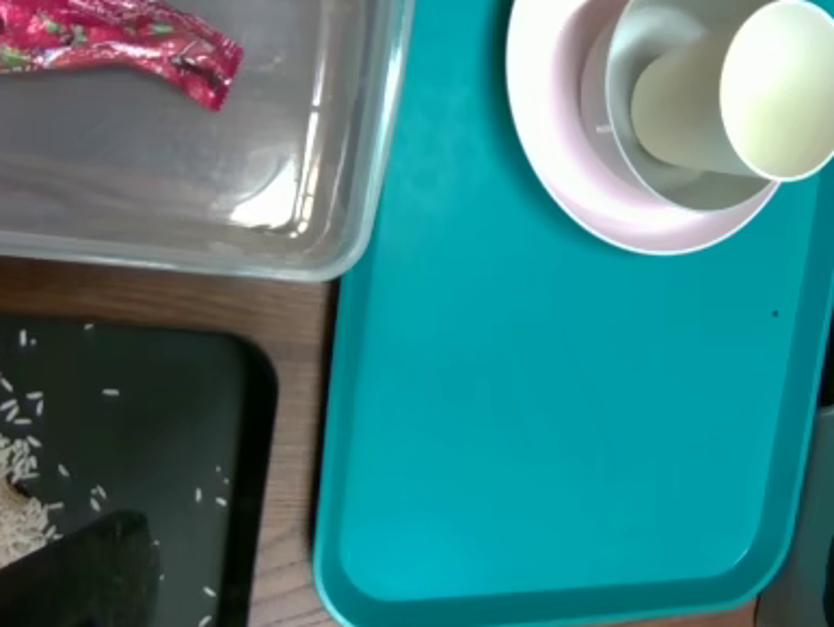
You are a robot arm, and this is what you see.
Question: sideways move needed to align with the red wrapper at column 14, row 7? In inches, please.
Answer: left 6.7

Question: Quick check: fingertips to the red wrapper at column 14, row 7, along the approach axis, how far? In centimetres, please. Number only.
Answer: 19.6

